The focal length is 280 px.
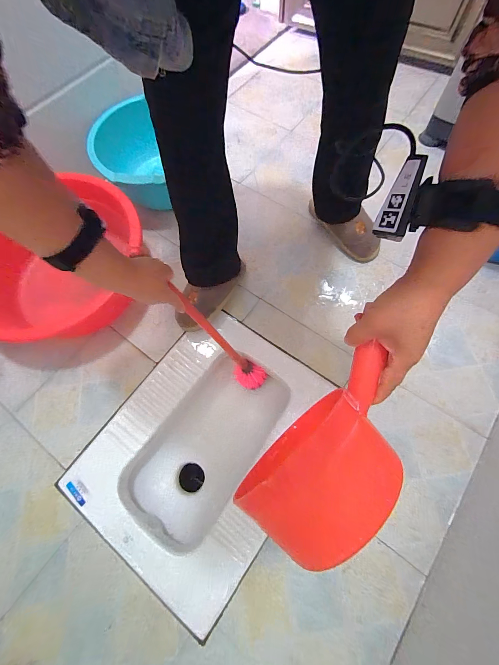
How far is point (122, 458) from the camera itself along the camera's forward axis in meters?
0.636

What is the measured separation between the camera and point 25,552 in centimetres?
56.5

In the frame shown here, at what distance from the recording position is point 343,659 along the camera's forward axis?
0.500 m

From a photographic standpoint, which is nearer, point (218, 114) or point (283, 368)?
point (218, 114)

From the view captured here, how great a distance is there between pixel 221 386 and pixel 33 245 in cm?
56.9

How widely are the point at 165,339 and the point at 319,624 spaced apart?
653 mm

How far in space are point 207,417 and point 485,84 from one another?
2.443 ft

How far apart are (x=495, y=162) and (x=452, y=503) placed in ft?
2.092

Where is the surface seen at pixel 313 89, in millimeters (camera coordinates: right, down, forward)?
(230, -873, 1014)

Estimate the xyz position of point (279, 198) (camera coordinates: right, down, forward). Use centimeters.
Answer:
(9.6, -41.9, 88.2)

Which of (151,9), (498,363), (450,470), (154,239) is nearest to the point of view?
(151,9)

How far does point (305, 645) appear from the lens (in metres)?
0.507

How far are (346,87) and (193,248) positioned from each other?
0.405 m

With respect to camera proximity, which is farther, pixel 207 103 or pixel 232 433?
pixel 232 433

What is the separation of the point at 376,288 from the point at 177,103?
0.583 metres

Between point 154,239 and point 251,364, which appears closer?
point 251,364

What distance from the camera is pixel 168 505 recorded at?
0.729 meters

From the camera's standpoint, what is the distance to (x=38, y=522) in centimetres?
58.8

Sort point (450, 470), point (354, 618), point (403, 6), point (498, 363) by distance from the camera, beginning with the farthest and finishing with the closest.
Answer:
point (498, 363) → point (450, 470) → point (354, 618) → point (403, 6)

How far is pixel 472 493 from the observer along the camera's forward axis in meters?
0.564

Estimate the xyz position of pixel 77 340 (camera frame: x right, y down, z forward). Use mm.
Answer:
(-452, 21, 741)

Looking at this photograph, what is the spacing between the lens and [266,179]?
3.034ft

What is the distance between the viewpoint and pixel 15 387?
69.2cm
